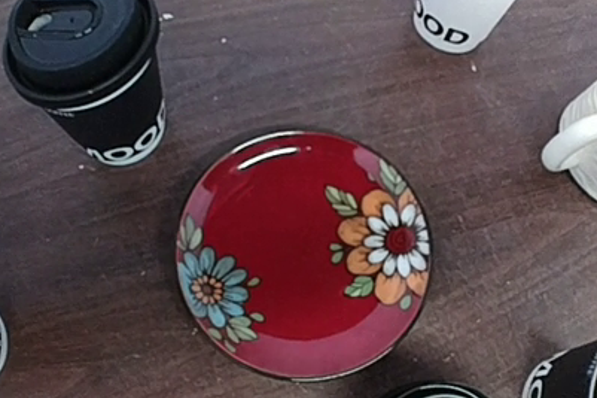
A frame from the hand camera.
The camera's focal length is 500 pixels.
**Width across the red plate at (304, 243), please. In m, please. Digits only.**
0.154

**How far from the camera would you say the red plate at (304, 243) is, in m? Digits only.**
0.313

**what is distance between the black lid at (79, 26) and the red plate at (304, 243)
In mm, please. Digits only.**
184

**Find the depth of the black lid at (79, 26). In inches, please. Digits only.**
9.0

